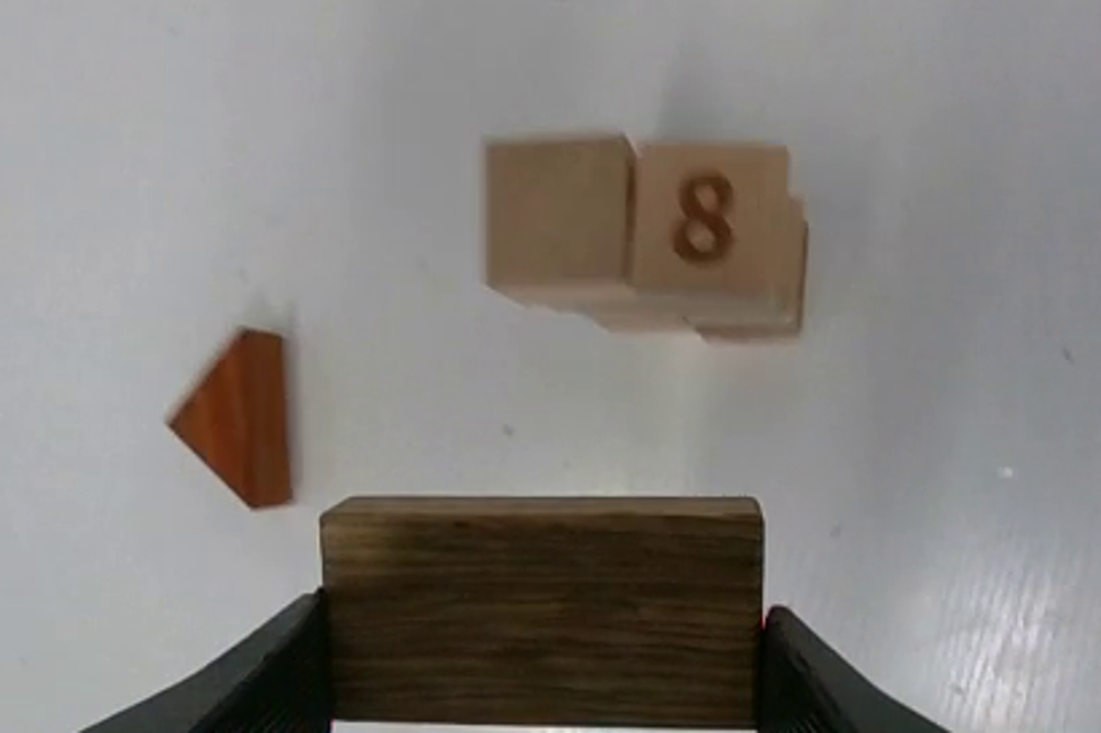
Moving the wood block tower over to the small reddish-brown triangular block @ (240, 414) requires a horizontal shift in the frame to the left.
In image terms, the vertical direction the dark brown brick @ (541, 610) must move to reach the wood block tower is up.
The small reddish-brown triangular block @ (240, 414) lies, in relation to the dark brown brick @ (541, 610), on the left side of it in the image.
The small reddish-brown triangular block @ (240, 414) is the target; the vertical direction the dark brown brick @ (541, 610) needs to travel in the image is up.
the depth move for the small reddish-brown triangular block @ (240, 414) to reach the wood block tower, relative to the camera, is closer
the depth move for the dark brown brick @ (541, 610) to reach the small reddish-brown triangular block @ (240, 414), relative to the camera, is farther
